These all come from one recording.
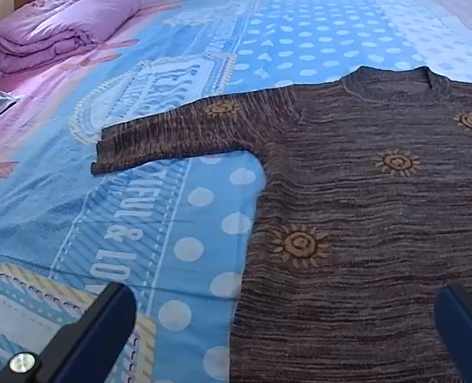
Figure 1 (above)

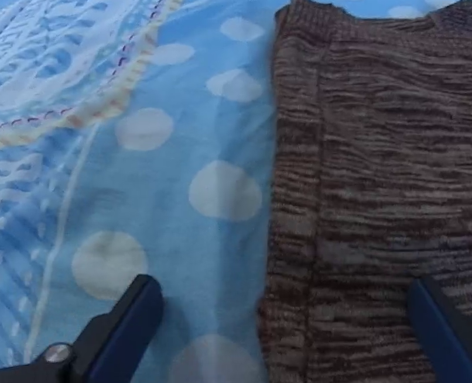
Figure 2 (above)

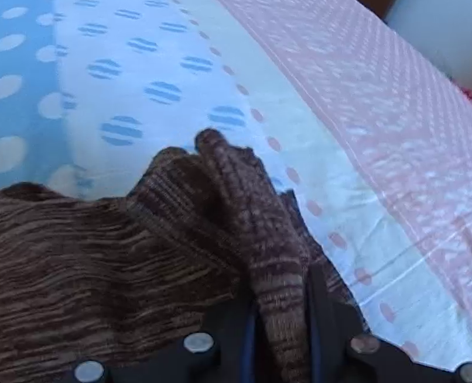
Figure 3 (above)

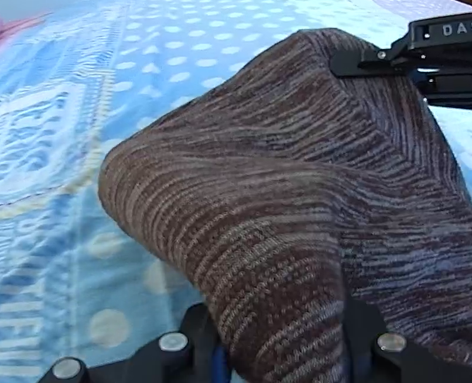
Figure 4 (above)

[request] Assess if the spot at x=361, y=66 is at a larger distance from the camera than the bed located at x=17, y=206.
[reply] No.
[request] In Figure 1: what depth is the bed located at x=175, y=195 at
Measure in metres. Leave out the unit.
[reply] 0.402
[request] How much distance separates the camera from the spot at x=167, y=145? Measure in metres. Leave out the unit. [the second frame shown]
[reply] 0.162
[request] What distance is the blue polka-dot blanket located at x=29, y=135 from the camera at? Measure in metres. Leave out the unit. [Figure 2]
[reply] 0.177
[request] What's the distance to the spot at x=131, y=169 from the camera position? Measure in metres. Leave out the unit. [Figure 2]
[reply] 0.154
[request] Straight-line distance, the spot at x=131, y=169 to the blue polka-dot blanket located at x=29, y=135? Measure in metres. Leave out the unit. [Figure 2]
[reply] 0.078
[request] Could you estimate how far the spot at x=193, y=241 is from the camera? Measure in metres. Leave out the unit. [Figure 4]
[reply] 0.093
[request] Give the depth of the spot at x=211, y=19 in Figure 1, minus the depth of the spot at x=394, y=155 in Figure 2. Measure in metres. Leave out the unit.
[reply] 0.842
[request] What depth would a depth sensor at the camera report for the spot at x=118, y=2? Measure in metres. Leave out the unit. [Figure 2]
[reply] 0.281
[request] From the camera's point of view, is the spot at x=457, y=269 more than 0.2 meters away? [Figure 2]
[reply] No.
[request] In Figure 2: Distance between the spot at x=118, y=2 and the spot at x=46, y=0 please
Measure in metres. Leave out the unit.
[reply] 0.134
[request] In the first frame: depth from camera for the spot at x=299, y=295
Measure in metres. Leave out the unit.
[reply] 0.283
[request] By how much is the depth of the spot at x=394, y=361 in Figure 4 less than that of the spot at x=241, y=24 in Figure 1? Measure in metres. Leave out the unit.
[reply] 0.822
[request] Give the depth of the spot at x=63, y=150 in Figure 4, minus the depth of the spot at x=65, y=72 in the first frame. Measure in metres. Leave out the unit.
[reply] -0.433
